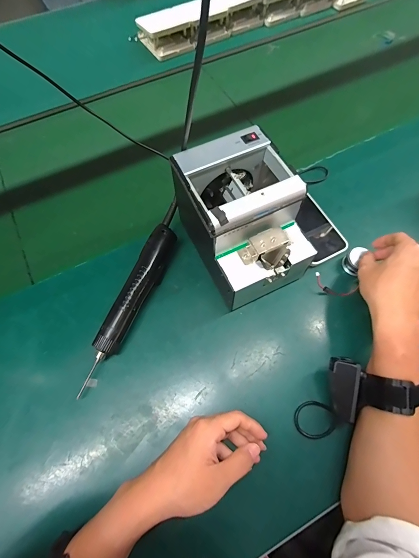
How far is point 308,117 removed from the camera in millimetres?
613

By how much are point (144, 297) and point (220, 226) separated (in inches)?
6.49

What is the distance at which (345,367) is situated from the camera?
33.9 cm

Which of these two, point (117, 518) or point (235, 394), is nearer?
point (117, 518)

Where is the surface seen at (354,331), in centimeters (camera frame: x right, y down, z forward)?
(20.7, 7.5, 41.4)

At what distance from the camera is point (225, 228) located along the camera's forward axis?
1.082 ft

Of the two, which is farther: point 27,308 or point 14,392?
point 27,308

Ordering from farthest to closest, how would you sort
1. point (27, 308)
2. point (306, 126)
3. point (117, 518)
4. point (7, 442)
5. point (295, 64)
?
1. point (295, 64)
2. point (306, 126)
3. point (27, 308)
4. point (7, 442)
5. point (117, 518)

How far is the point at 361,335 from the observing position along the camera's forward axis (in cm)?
41.0

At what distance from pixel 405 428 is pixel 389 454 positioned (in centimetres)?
3.2

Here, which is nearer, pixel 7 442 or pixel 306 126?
pixel 7 442

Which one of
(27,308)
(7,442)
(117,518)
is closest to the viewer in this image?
(117,518)

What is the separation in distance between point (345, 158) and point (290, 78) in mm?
314

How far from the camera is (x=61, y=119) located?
633mm

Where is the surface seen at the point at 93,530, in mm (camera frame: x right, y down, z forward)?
(-108, 235, 271)

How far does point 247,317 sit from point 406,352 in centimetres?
19.4

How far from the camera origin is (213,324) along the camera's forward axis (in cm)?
42.2

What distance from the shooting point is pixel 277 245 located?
0.36 metres

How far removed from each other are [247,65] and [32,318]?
74.8 cm

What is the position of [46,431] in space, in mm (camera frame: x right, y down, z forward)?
(-210, 197, 374)

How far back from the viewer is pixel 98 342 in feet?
1.26

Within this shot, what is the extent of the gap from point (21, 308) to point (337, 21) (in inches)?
39.71

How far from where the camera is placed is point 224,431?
31.2 cm
